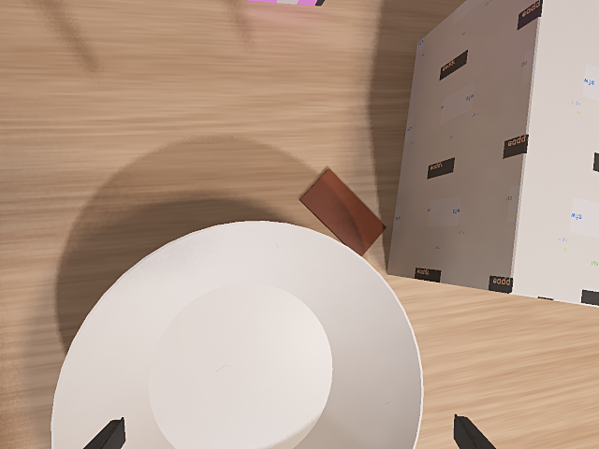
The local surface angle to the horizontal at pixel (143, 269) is 60 degrees.
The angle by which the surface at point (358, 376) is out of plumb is 37 degrees.
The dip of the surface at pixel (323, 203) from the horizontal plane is 0 degrees.
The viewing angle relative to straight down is 15 degrees.
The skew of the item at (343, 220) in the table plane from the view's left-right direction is 43 degrees.
